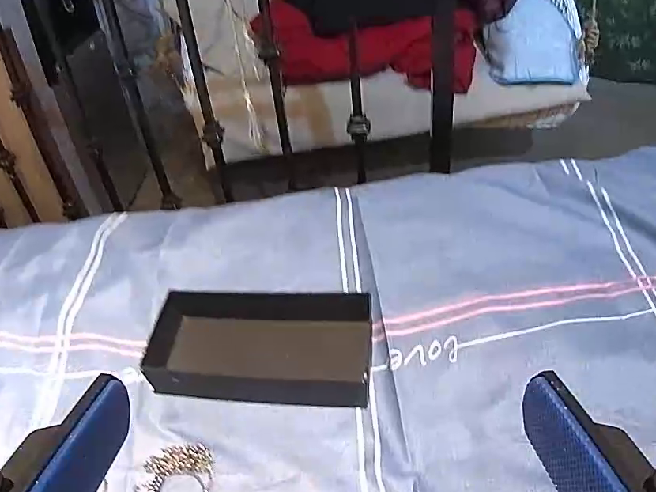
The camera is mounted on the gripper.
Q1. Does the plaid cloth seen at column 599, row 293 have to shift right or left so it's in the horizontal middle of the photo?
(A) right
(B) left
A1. (B) left

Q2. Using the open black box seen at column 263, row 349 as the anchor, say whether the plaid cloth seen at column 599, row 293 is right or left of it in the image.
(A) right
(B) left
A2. (A) right

